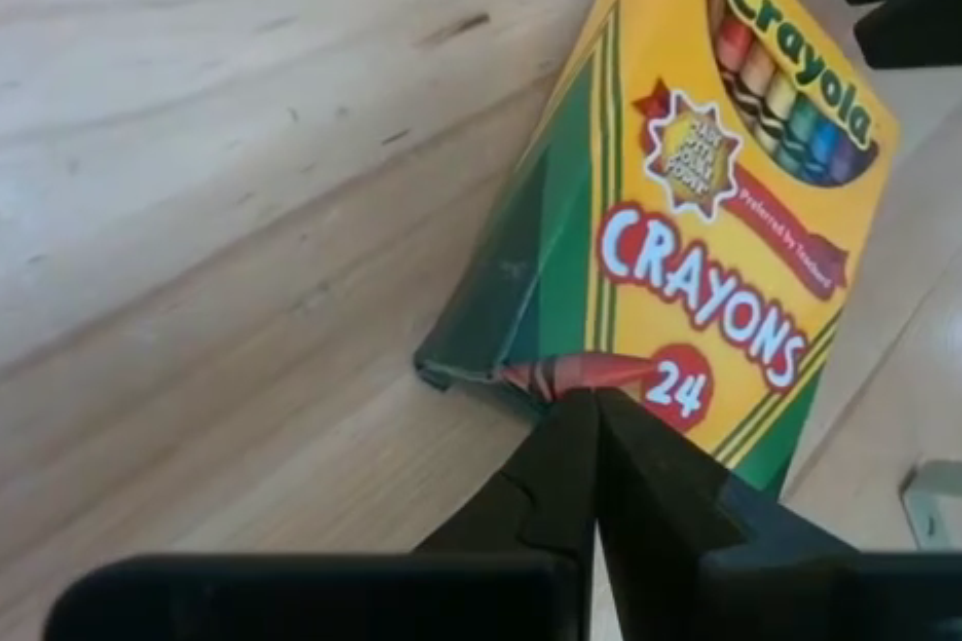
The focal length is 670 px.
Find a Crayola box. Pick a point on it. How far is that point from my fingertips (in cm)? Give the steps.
Where the fingertips would meet: pixel (596, 418), depth ~ 11.0 cm
Crayola box: pixel (664, 261), depth ~ 10.6 cm
Ahead = object depth - fingertip depth = 10.6 - 11.0 = -0.4 cm
Right of the fingertips ~ 1.1 cm
Down from the fingertips ~ -2.5 cm
Distance = sqrt(ahead**2 + right**2 + down**2) = sqrt((-0.4)**2 + 1.1**2 + (-2.5)**2) = 2.8 cm
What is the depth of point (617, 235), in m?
0.103
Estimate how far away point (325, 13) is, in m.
0.102
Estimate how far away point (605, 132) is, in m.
0.104
